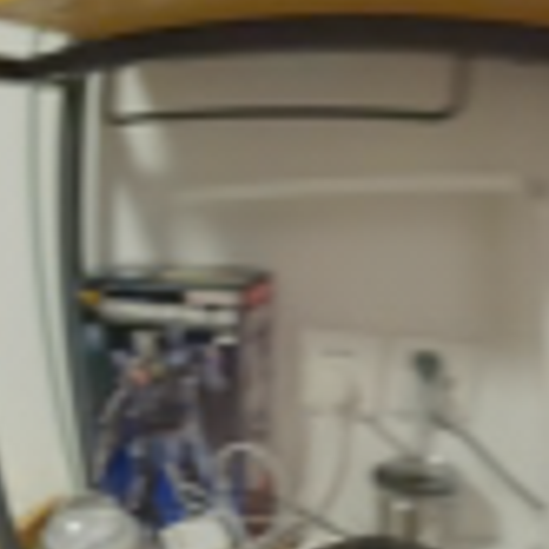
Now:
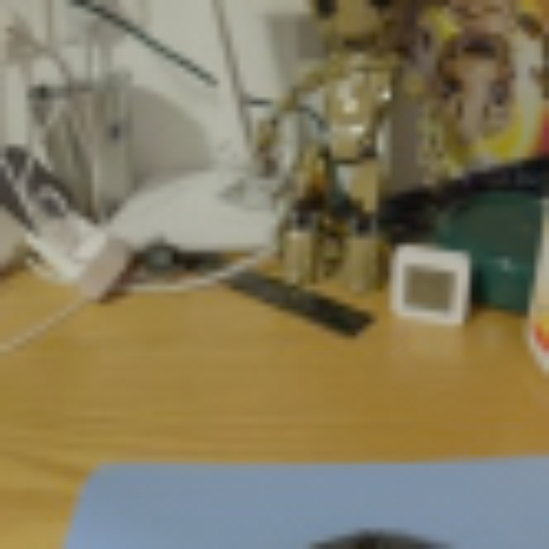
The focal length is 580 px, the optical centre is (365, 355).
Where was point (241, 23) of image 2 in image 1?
out of view
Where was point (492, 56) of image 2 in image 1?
out of view
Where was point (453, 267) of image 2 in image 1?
out of view
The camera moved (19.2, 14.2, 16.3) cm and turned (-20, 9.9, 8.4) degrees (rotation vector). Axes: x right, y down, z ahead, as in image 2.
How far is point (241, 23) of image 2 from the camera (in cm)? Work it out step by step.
Match in image 1: out of view, so can't triangulate
Depth ≈ 41.9 cm
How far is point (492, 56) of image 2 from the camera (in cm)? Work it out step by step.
Match in image 1: out of view, so can't triangulate
Depth ≈ 38.6 cm
